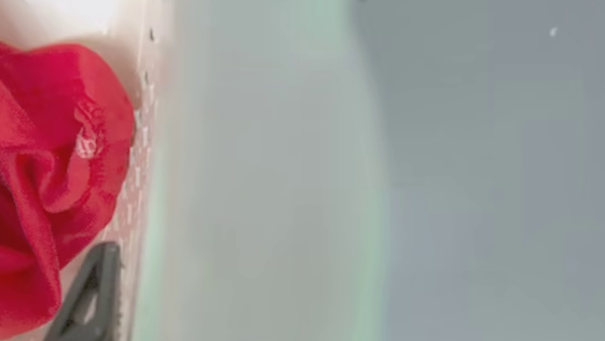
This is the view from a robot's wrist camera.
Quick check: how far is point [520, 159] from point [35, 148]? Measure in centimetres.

26.2 cm.

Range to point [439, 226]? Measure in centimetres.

32.8 cm.

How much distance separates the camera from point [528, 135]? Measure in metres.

0.332 m.

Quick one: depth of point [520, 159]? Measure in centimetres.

33.4 cm.

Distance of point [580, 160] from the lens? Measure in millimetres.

339 mm.

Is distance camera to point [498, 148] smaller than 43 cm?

Yep.

